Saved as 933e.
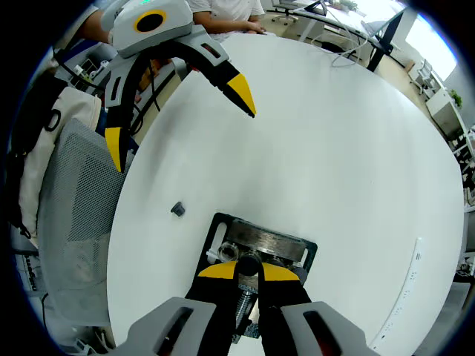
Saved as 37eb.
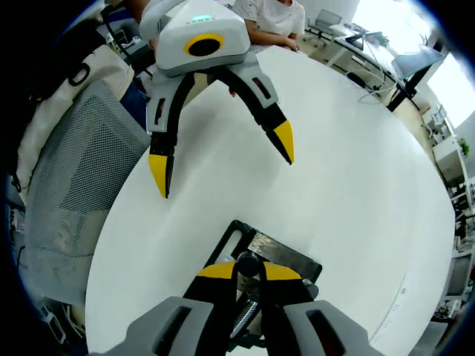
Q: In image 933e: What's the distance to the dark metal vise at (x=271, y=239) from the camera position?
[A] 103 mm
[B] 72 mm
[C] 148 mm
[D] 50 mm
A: C
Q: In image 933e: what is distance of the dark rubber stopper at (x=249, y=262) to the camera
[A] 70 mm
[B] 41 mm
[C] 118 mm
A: C
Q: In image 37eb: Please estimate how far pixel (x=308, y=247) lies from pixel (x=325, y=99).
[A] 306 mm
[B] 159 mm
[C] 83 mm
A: A
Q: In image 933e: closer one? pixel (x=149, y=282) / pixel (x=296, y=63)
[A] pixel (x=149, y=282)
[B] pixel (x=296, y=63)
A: A
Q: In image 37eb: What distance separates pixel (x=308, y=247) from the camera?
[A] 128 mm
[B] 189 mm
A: B
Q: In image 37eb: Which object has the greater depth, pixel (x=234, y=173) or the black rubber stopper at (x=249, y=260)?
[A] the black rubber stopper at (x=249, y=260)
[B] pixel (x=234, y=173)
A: B
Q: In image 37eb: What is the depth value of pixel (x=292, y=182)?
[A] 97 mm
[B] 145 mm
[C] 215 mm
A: C
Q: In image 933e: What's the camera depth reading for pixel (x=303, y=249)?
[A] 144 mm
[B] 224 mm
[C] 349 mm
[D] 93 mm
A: A
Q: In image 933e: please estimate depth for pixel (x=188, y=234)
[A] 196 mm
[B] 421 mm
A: A
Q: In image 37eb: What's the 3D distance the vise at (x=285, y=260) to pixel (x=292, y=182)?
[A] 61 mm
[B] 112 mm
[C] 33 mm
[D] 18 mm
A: B
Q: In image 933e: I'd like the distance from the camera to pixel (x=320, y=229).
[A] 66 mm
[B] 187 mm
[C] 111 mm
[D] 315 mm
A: B
